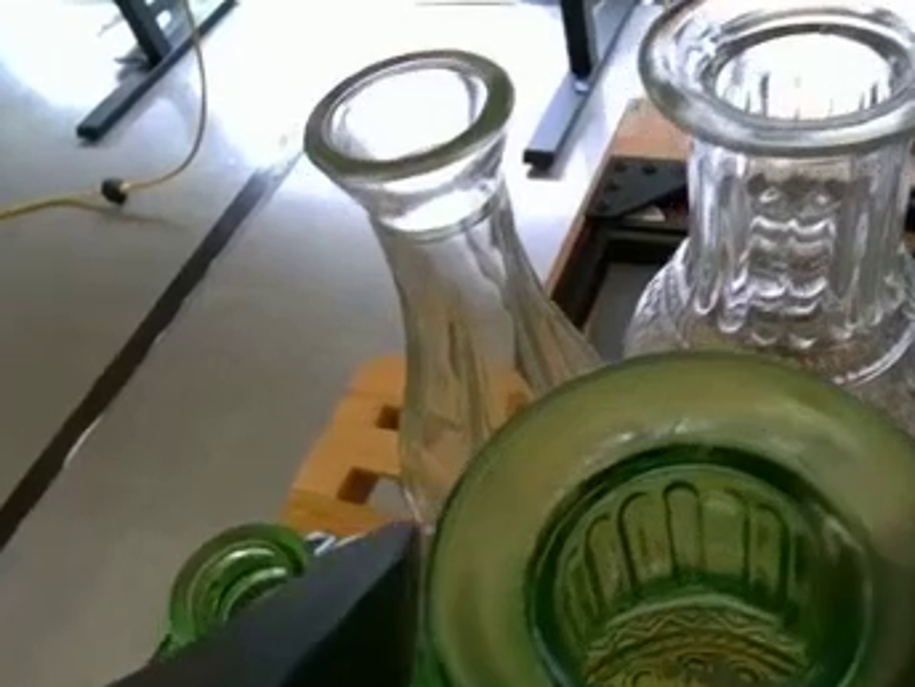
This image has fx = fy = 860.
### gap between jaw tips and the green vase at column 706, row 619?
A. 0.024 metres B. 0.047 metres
A. 0.024 metres

